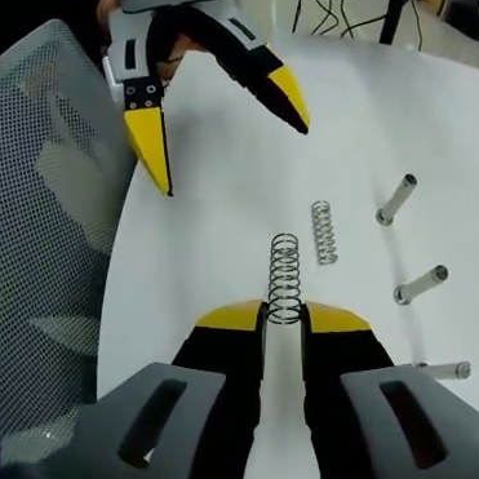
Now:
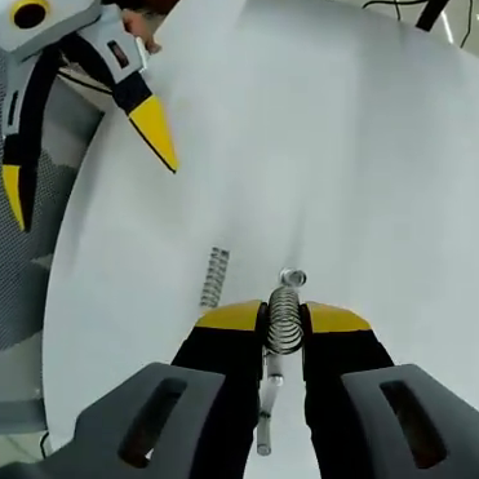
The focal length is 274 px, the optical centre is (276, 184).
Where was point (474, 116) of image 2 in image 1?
[456, 96]
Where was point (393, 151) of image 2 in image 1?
[414, 124]
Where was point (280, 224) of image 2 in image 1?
[360, 184]
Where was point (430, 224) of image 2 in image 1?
[463, 167]
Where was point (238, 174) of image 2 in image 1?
[309, 154]
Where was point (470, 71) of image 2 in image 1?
[443, 68]
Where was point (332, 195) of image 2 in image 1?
[388, 158]
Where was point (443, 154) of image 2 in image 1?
[447, 122]
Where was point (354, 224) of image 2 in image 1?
[413, 174]
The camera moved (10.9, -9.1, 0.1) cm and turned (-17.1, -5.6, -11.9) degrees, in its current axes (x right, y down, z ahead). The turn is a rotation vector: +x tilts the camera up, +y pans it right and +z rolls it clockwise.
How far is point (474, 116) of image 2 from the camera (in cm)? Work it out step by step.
Same point in image 1: (456, 96)
Lens distortion: too large to triangulate
Depth ≈ 30.2 cm
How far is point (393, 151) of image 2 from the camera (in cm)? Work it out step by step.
Same point in image 1: (414, 124)
Lens distortion: too large to triangulate
Depth ≈ 27.2 cm
